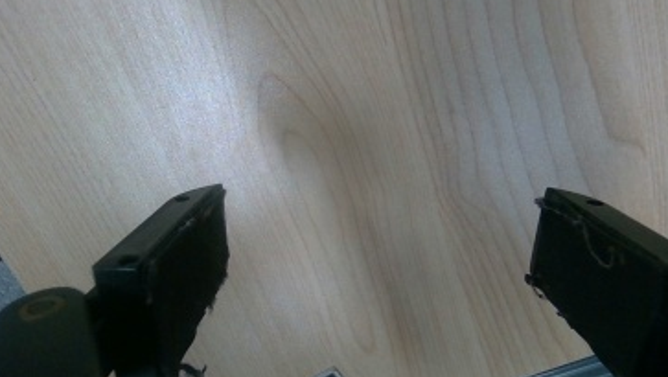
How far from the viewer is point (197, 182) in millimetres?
154

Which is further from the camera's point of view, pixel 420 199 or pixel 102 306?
pixel 420 199

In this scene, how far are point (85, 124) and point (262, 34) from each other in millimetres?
72

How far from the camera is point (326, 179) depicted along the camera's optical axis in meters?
0.156

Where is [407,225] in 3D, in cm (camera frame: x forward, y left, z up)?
(16.4, -3.0, -1.5)

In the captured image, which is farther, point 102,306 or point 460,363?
point 460,363

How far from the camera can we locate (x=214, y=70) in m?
0.143

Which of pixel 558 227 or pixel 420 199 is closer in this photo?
pixel 558 227

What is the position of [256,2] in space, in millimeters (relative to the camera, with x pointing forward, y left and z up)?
(137, 26, 64)

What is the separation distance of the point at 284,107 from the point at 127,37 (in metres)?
0.058

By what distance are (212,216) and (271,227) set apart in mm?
70

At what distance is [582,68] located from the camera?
14.8 cm

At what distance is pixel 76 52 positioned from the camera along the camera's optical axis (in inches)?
5.48

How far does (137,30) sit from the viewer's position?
138mm

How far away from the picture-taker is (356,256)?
166mm

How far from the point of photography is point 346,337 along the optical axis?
0.582 feet

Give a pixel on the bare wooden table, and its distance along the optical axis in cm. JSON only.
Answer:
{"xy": [365, 153], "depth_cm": 15.4}

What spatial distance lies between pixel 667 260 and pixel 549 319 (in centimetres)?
13.4
